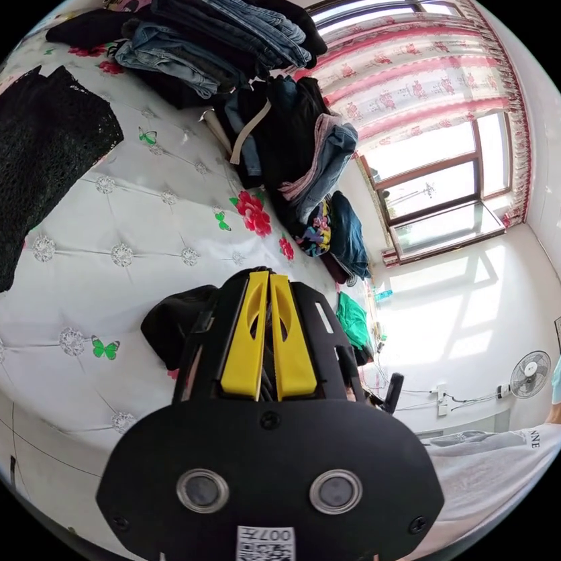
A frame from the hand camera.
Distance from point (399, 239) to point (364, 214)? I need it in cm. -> 80.5 centimetres
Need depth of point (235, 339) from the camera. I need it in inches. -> 3.0 inches
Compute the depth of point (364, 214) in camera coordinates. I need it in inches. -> 79.9 inches
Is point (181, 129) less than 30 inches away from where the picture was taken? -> yes
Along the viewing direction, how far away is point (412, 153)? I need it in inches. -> 60.4 inches
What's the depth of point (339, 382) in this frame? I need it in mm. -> 63 millimetres
